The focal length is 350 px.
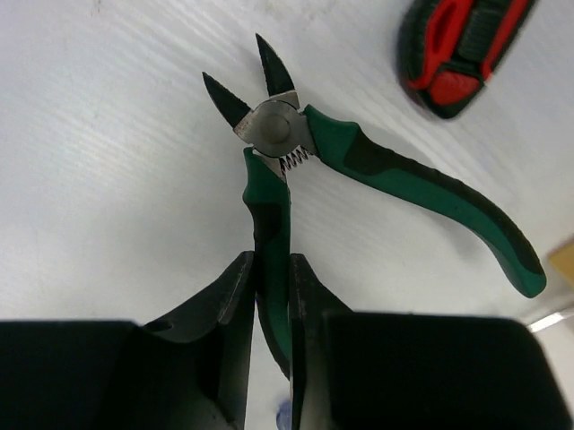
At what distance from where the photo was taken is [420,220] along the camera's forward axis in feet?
0.58

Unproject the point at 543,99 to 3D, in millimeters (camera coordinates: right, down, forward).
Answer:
(115, -54, 153)

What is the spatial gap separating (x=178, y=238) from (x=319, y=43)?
0.11 m

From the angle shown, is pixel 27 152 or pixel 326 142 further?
pixel 27 152

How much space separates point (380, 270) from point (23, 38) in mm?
186

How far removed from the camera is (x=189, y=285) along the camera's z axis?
184 millimetres

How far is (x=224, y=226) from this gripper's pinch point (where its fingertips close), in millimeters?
34

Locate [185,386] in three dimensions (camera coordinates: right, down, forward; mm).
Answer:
(-15, 26, 54)

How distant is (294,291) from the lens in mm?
99

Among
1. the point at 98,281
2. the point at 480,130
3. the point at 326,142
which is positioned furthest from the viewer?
the point at 98,281

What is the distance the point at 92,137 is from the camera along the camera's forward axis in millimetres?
145

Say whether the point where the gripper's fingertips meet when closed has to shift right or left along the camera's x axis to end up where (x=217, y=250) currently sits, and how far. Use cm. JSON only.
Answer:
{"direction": "left", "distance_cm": 2.7}

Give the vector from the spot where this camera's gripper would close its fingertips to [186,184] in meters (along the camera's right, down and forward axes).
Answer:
(-0.038, -0.034, 0.009)

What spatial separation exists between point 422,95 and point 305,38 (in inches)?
2.01

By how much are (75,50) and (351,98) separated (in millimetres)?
109

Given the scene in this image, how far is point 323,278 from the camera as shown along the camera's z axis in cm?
18.9

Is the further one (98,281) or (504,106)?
(98,281)

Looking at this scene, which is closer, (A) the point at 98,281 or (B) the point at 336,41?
(B) the point at 336,41

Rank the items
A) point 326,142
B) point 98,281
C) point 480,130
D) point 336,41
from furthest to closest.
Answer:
point 98,281 > point 480,130 > point 336,41 > point 326,142

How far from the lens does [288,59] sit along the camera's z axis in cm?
13.8

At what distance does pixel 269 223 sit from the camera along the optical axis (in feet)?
0.41

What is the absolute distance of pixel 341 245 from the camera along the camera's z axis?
0.590 ft

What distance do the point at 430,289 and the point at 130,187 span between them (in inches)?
6.57

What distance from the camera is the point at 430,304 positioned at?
20.4 centimetres

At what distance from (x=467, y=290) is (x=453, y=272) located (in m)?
0.02

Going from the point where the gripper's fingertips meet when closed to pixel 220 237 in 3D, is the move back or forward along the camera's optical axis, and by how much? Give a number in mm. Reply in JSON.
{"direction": "forward", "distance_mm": 23}

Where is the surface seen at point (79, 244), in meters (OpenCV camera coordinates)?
(-0.098, 0.011, 0.168)
